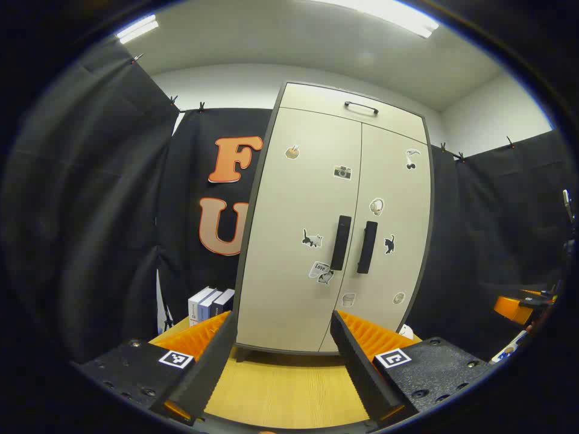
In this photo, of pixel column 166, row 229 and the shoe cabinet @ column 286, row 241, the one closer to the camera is the shoe cabinet @ column 286, row 241.
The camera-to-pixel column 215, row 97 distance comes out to 112 cm.
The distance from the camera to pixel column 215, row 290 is 66 cm.
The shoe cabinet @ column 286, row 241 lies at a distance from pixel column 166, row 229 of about 90 cm.
